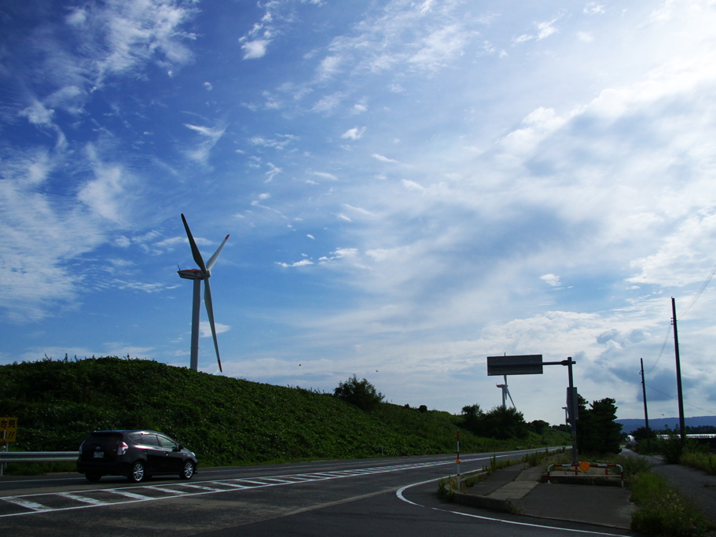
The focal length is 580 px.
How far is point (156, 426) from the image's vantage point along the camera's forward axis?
2964 cm

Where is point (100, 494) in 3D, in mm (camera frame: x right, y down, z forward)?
(-5445, 4786, 12141)

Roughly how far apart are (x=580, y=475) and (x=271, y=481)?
10.4 m

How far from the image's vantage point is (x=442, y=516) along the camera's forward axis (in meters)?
10.9

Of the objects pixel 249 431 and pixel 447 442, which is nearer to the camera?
pixel 249 431

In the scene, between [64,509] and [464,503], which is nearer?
[64,509]

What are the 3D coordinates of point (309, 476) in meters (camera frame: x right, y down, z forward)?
(-1.69, 7.19, 20.04)

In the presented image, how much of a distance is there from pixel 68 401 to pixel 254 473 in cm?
1538

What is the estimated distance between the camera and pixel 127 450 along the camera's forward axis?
15.6 meters

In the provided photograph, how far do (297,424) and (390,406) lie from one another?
26.7 m

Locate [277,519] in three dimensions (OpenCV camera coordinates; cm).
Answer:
(-134, 413, 953)

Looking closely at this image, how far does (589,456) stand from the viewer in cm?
3695

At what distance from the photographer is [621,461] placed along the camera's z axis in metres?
25.1

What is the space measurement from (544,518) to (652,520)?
2.07 meters

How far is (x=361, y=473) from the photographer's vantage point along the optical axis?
73.5 feet

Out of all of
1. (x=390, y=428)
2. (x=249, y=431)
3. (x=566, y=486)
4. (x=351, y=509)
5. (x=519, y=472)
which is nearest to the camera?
(x=351, y=509)

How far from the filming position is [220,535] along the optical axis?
7.92 metres

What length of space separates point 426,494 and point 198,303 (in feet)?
109

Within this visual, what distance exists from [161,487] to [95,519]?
590 cm

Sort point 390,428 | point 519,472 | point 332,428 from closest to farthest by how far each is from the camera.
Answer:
point 519,472 → point 332,428 → point 390,428

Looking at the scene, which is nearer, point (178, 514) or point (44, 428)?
point (178, 514)

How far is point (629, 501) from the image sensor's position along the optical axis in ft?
46.8

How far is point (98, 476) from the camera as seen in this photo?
15.7m
